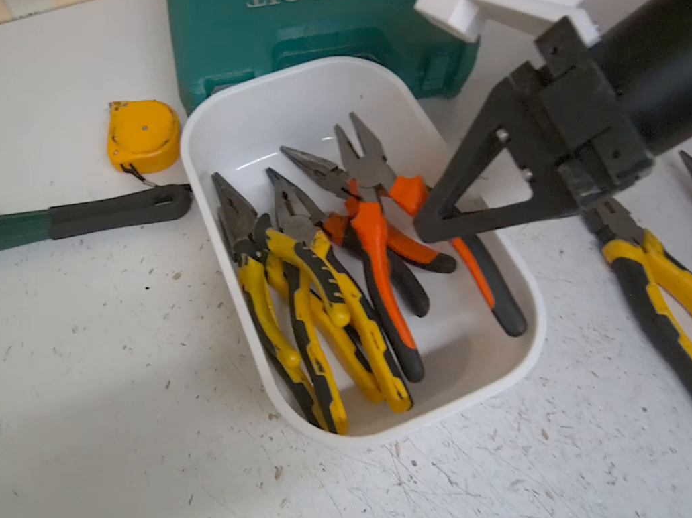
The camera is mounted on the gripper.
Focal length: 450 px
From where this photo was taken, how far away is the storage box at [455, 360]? Approx. 31.2 cm
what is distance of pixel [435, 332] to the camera Approx. 32.0 cm
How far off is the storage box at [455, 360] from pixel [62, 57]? Approx. 43.0 cm
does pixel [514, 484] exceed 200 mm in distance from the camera Yes
